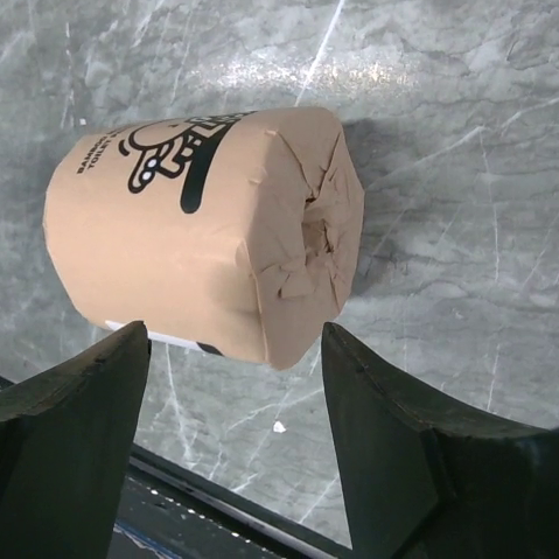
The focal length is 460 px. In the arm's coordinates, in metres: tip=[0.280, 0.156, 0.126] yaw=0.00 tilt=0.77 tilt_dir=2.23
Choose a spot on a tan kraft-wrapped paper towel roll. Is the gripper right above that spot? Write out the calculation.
Tan kraft-wrapped paper towel roll: pixel (210, 229)
Where the gripper would land: (245, 325)
Error right in the picture ~ -0.011 m
Error up in the picture ~ 0.032 m
Picture right, in the arm's axes = (cos(yaw), sin(yaw)) = (cos(0.00), sin(0.00)) = (1.000, 0.000)
Picture up, in the arm's axes = (-sin(yaw), cos(yaw)) = (0.000, 1.000)
Move = error right * picture right + error up * picture up = -0.011 * (1.000, 0.000) + 0.032 * (0.000, 1.000) = (-0.011, 0.032) m
New position = tip + move = (0.280, 0.156) + (-0.011, 0.032) = (0.269, 0.188) m
Length of the move = sqrt((-0.011)**2 + 0.032**2) = 0.034 m
Lined up (within 0.02 m)? 0.034 >= 0.02, so no
